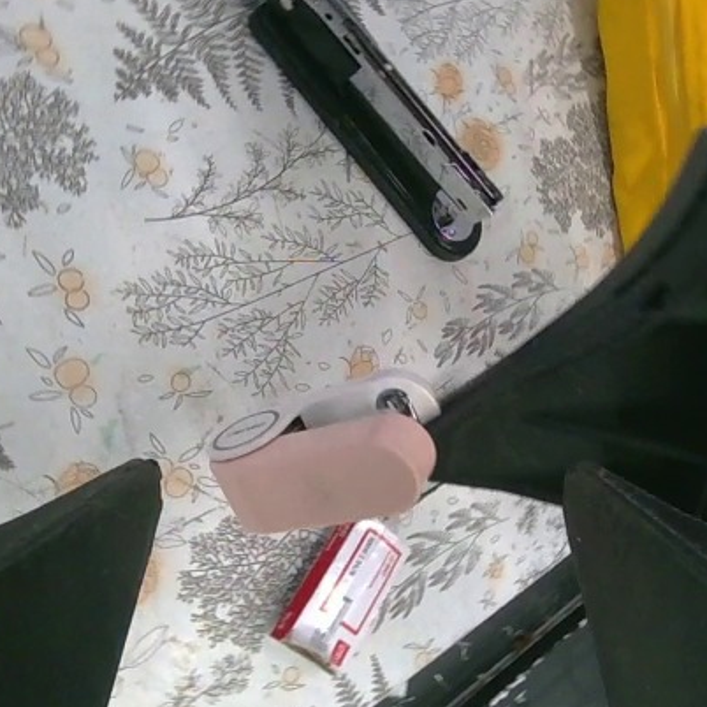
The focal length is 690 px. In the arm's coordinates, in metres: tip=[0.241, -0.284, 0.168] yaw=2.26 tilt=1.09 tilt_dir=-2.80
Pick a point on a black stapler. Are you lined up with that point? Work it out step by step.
Black stapler: at (306, 29)
Spot straight below the gripper: (291, 474)
Offset right in the image ≈ 0.054 m
Offset up in the image ≈ 0.199 m
Image right, in the arm's axes = (cos(yaw), sin(yaw)) = (cos(2.26), sin(2.26)) = (-0.636, 0.772)
Image up, in the arm's axes = (-sin(yaw), cos(yaw)) = (-0.772, -0.636)
Move = offset right * image right + offset up * image up = 0.054 * (-0.636, 0.772) + 0.199 * (-0.772, -0.636) = (-0.188, -0.085) m
Goal = tip + move = (0.241, -0.284) + (-0.188, -0.085) = (0.053, -0.369) m
Distance to move = sqrt((-0.188)^2 + (-0.085)^2) = 0.206 m
Lined up (within 0.02 m)? 0.206 >= 0.02, so no
